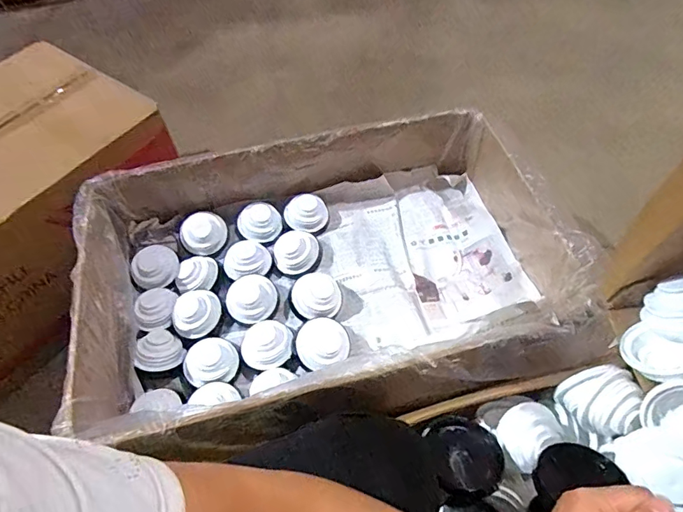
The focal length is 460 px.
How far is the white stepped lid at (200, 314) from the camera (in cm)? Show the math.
Endpoints: (171, 314), (221, 314)
Actual size ≈ 8.4 cm
Apparent size = 221 - 171 = 50 px
Distance from the camera = focal length * actual size / apparent size = 460 * 8.4 / 50 = 77.3 cm
